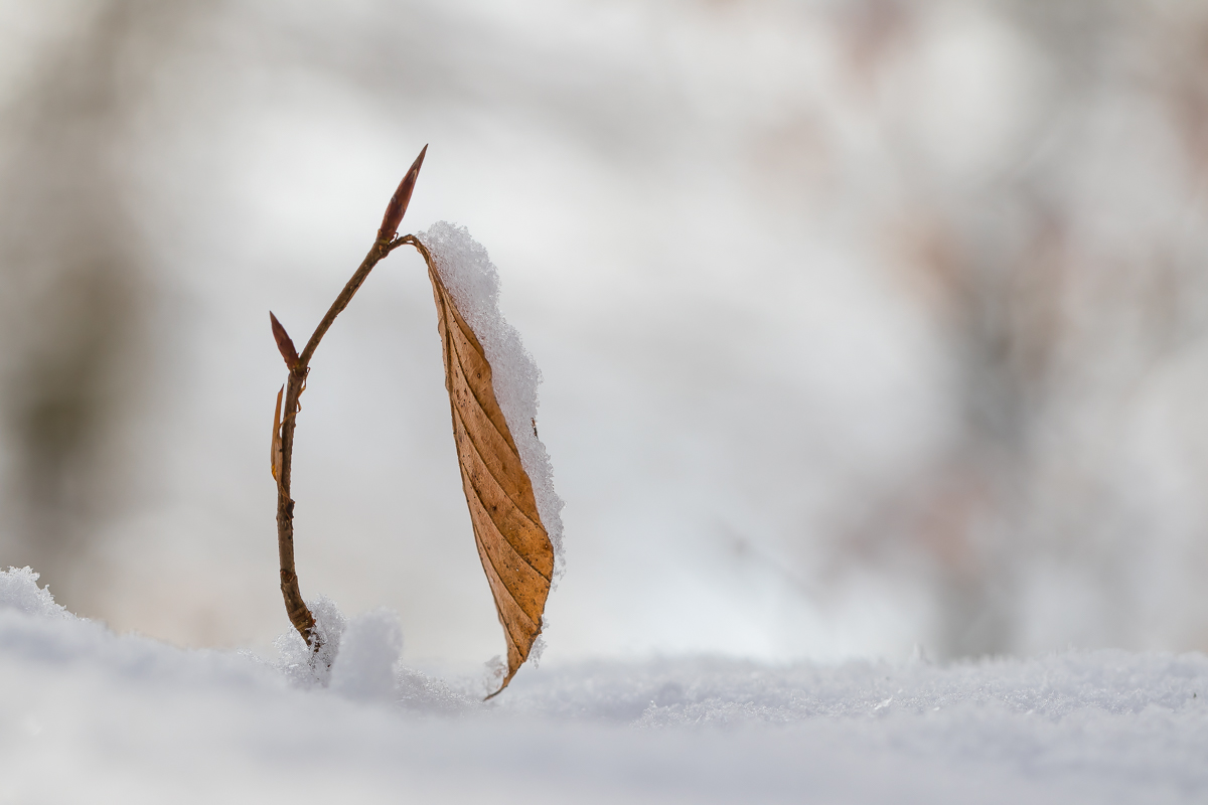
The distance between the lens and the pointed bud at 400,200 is 14.9 centimeters.
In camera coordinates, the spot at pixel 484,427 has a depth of 15.0 centimeters.
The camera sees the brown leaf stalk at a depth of 15.1 centimeters.
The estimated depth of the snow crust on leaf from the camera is 15.5 centimeters.
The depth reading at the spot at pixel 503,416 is 14.9 centimeters.
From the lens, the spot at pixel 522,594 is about 14.8 centimeters away.
